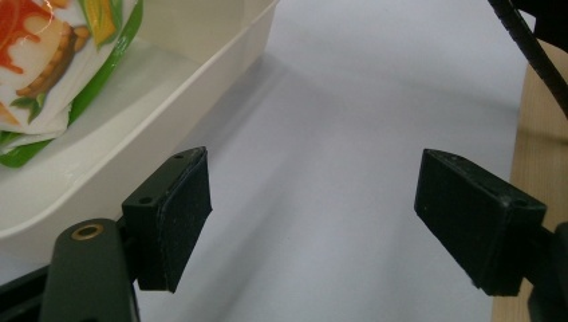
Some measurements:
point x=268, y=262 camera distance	0.16 m
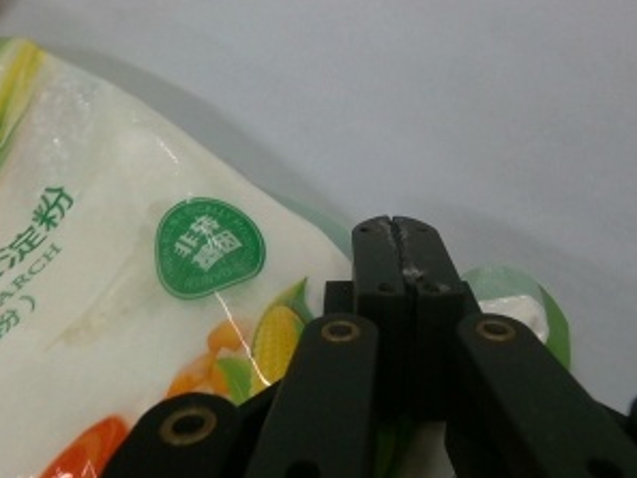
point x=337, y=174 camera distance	0.14 m
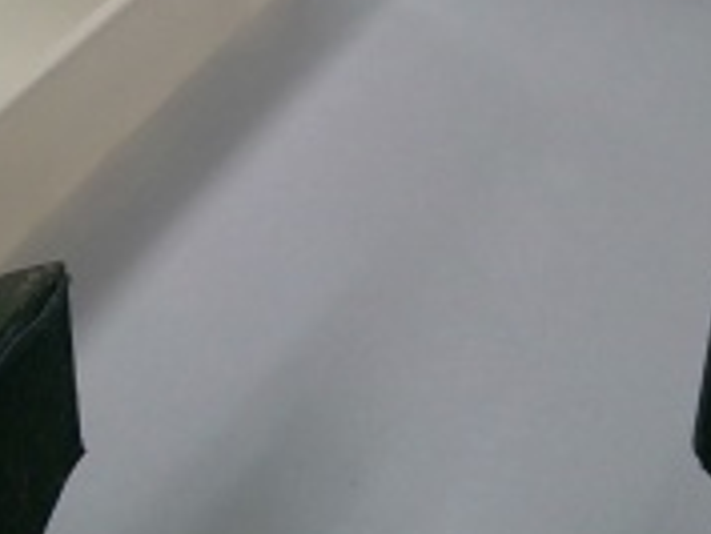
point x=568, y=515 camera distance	0.17 m
